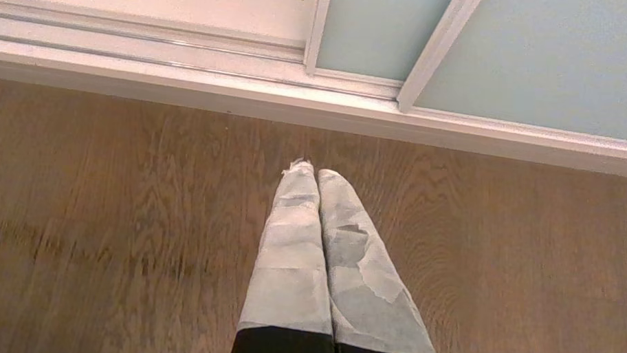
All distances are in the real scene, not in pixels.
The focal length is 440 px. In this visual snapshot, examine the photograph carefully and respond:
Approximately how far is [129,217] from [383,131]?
0.468m

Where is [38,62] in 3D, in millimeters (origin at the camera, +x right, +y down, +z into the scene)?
(-457, -190, 707)

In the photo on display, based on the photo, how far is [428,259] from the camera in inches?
30.26

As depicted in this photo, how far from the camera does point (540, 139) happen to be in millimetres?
789

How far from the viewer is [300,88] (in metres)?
0.756

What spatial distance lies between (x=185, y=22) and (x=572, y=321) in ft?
2.710

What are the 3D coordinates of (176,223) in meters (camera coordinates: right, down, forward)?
(-0.229, 0.079, 0.718)

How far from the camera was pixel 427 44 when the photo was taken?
66.3cm

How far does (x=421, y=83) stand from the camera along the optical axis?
68.0 centimetres

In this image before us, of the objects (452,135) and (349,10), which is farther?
(452,135)

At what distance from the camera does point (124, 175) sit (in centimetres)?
73.1

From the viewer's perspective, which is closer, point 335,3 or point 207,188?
point 335,3

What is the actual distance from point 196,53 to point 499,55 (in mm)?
463

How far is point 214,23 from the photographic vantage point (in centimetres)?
75.9

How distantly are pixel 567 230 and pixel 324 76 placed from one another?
1.696 feet

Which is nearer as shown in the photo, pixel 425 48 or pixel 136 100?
pixel 425 48

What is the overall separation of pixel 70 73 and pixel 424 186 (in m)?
0.651

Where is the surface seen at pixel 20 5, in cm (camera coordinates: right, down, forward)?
(-49.8, -29.3, 72.5)

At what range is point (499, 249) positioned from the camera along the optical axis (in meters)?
0.796

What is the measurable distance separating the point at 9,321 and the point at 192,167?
1.226 ft

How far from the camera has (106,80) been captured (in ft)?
2.436
